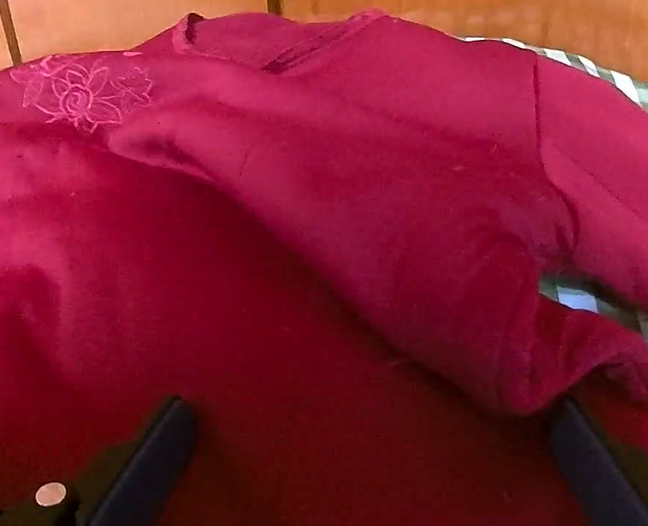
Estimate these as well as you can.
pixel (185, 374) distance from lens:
12.8 cm
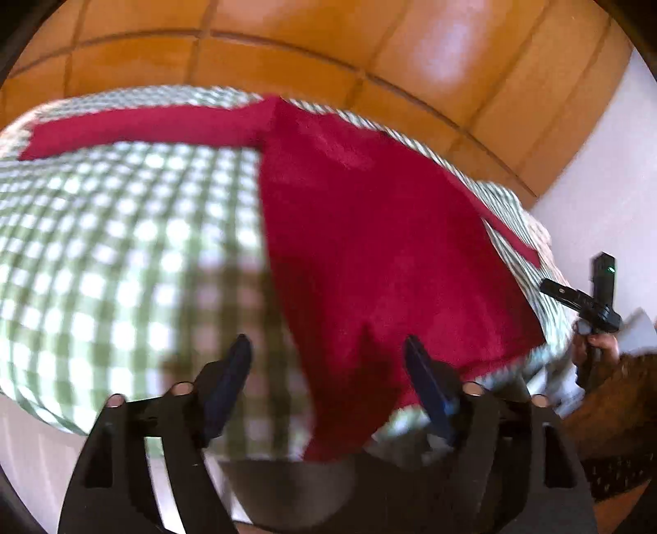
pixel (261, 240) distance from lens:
19.3 cm
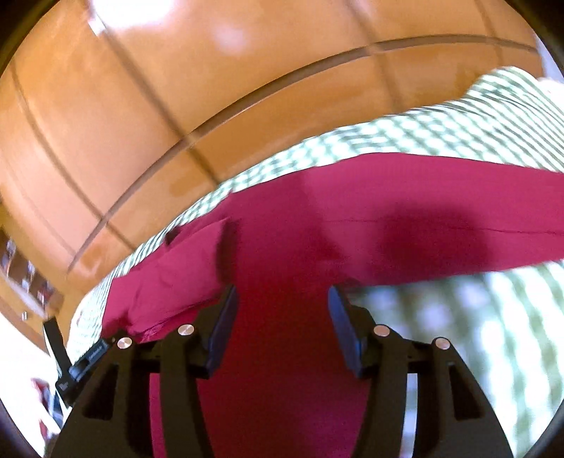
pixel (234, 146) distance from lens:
37.6 cm
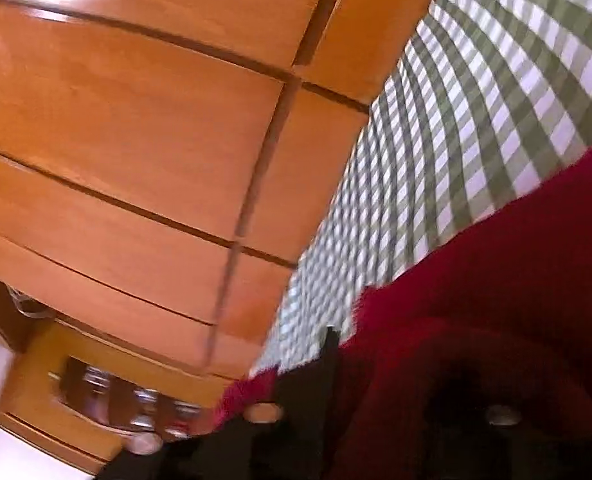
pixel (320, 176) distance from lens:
62.5 cm
